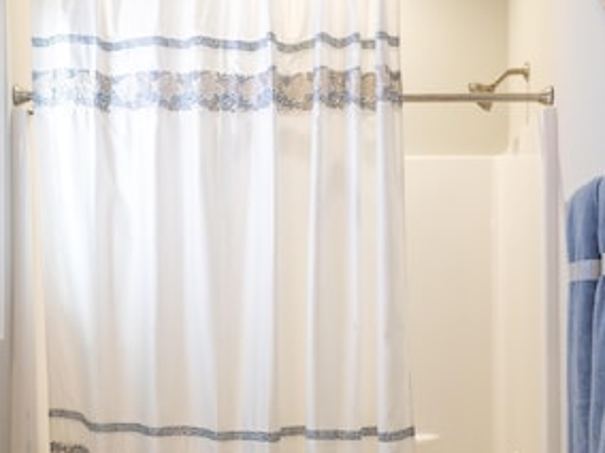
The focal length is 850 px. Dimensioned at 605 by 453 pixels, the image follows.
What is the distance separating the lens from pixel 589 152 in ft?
6.55

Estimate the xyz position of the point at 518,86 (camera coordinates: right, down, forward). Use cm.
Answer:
(73, -47, 296)

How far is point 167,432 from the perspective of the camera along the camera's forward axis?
2150 millimetres

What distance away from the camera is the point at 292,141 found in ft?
7.36

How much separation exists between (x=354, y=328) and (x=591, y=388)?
2.36ft

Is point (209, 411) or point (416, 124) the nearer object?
point (209, 411)

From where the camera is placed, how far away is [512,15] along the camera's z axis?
310cm

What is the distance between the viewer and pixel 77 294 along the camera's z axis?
2199mm

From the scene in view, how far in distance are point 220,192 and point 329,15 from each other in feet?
1.75

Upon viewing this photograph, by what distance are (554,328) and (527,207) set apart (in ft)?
1.41

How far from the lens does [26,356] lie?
7.23 ft

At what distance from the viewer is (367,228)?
86.4 inches

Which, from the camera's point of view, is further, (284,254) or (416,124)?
(416,124)

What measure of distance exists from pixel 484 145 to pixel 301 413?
1.43 meters

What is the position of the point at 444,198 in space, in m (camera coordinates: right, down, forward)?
(0.50, -0.09, 3.04)

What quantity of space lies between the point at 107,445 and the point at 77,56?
1.02 meters

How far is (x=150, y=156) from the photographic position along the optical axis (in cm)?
222

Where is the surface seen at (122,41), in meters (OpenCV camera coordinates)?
(-0.47, -0.48, 2.28)

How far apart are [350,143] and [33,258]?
0.89 meters

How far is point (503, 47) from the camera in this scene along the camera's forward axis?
10.4 feet

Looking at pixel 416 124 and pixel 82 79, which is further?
pixel 416 124
